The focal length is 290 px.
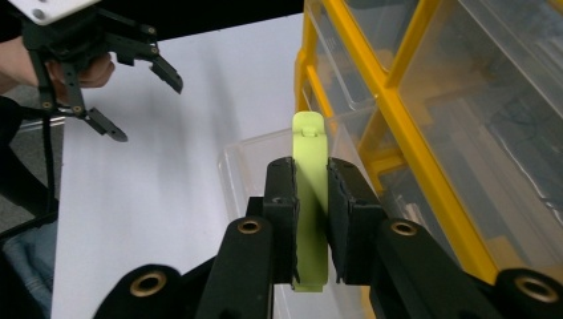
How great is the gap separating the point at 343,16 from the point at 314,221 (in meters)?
0.164

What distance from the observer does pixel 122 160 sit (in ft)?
1.266

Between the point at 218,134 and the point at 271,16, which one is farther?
the point at 271,16

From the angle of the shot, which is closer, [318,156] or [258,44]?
[318,156]

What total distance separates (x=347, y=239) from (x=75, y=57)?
311 millimetres

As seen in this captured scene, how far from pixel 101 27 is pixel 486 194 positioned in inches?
13.38

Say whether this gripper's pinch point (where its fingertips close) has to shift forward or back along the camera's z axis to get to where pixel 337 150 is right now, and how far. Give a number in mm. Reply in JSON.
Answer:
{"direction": "forward", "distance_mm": 69}

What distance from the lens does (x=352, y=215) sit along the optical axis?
71 mm

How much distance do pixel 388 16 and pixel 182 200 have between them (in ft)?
0.986

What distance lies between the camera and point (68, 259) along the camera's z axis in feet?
1.068

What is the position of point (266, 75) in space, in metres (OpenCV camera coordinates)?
(-0.024, -0.134, 0.459)

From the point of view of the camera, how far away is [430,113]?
14.6 cm

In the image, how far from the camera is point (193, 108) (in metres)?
0.428

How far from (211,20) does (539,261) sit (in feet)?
1.913

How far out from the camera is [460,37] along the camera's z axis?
12.5 cm

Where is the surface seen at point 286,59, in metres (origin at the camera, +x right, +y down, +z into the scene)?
(0.008, -0.165, 0.476)

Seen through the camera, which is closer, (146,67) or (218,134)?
(218,134)

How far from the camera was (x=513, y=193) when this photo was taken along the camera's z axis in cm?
11.5

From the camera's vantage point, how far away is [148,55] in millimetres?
298

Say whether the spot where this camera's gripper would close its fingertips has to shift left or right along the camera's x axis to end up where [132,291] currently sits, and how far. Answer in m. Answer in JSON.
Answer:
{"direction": "left", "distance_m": 0.037}

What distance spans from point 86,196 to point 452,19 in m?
0.411

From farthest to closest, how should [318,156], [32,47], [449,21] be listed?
[32,47] → [449,21] → [318,156]

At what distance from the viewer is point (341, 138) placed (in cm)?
18.0

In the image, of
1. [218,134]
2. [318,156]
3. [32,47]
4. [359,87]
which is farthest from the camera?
[218,134]

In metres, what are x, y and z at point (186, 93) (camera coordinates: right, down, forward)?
(-0.145, -0.100, 0.441)

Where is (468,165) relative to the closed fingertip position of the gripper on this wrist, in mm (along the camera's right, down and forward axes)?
(76, -4, 19)

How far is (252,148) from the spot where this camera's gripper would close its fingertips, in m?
0.068
